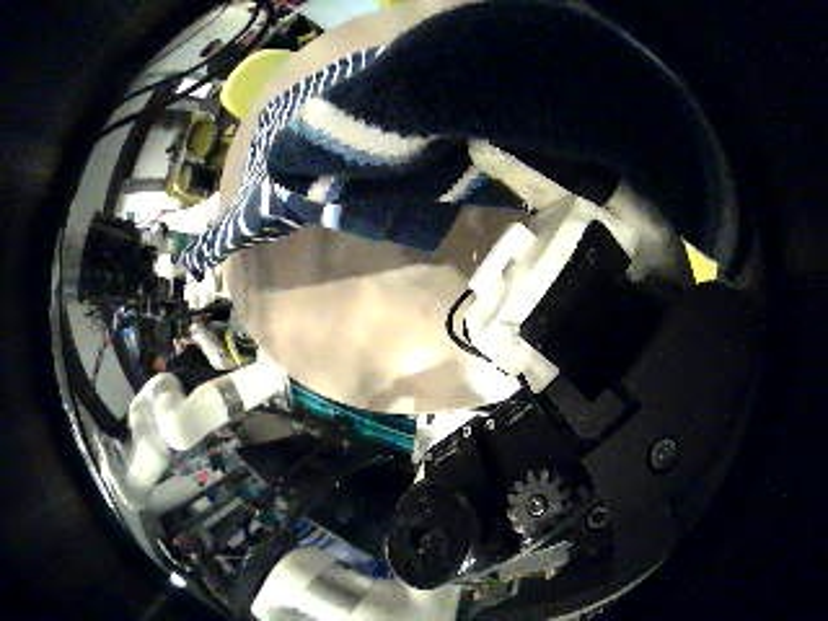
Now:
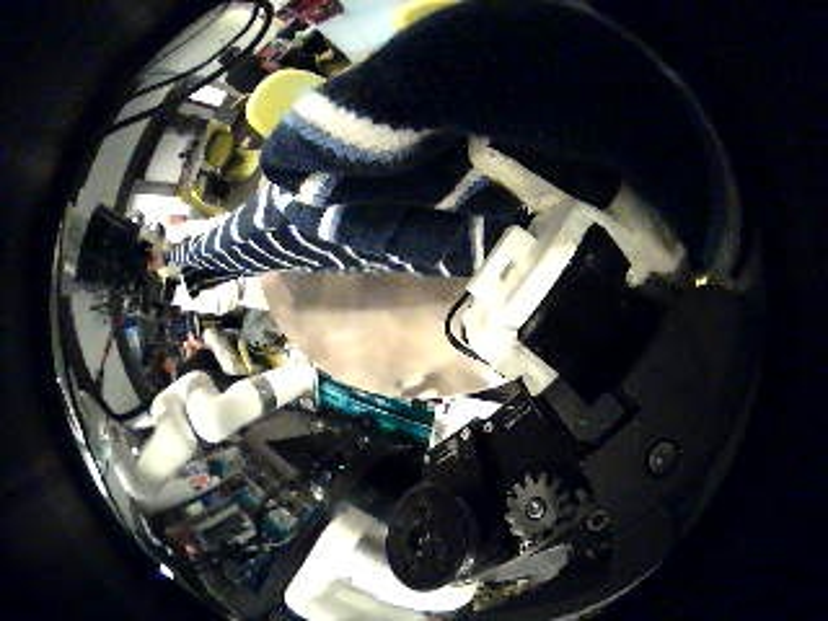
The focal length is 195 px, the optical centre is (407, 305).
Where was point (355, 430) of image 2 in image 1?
[331, 435]
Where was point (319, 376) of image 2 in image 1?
[289, 377]
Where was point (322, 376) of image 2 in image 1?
[291, 378]
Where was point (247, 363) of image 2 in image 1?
[234, 356]
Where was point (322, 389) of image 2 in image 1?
[294, 389]
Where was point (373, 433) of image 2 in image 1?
[351, 438]
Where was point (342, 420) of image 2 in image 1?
[320, 422]
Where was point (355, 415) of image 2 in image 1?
[330, 418]
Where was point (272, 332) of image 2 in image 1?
hidden
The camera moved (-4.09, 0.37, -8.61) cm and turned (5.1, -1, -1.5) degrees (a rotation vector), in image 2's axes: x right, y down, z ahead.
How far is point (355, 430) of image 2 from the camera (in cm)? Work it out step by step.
In image 1: (331, 435)
Lens distortion: too large to triangulate
Depth ≈ 41.7 cm
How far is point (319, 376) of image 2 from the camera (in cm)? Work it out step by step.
In image 1: (289, 377)
Lens distortion: too large to triangulate
Depth ≈ 48.9 cm
